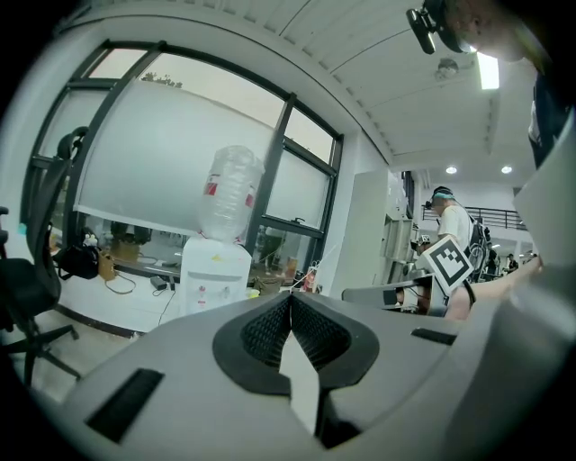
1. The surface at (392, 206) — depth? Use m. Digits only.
1.26
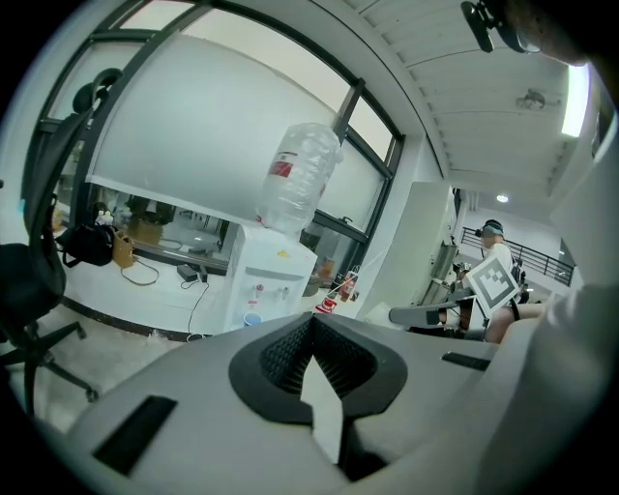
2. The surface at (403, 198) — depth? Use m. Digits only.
1.44
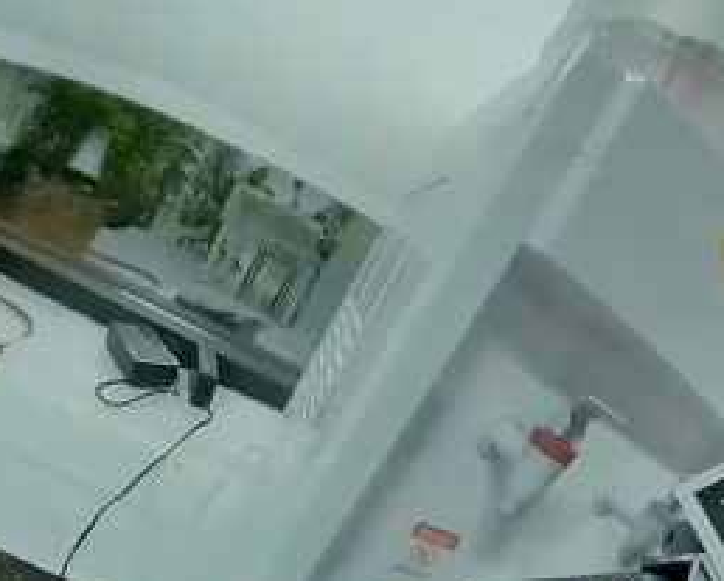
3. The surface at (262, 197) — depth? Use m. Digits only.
0.91
